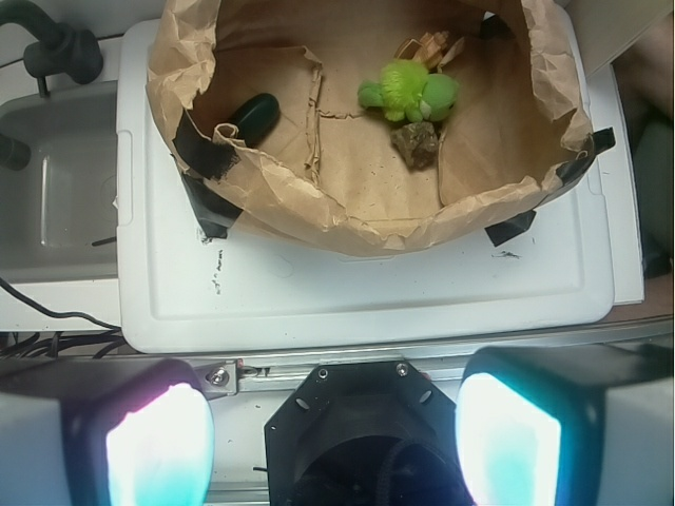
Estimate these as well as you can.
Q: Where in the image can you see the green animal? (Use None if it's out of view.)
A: (410, 92)
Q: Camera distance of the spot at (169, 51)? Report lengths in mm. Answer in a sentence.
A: I'd estimate 182 mm.
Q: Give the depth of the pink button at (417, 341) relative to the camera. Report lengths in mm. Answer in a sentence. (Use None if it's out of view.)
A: None
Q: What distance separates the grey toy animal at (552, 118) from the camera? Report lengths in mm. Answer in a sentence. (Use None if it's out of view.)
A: None
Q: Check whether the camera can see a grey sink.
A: yes
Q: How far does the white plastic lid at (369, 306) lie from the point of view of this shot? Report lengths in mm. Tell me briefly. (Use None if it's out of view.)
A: 275 mm, roughly.
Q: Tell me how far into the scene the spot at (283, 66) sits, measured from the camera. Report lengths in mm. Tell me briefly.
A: About 287 mm from the camera.
